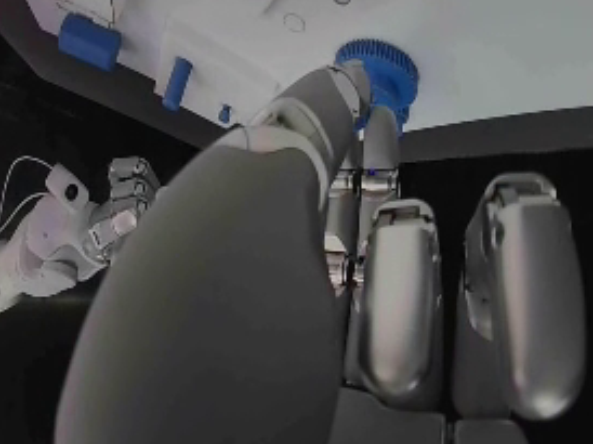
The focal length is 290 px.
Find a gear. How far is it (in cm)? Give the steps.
Position in the image: (377, 81)
Endpoints: (354, 42), (412, 100)
Apparent size = √((412 - 354)² + (100 - 42)²) = 82 px
Actual size ≈ 4.9 cm
Depth = focal length · actual size / apparent size = 290 · 4.9 / 82 = 17.3 cm
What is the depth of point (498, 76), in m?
0.141
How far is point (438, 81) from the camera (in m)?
0.169
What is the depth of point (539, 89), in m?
0.131
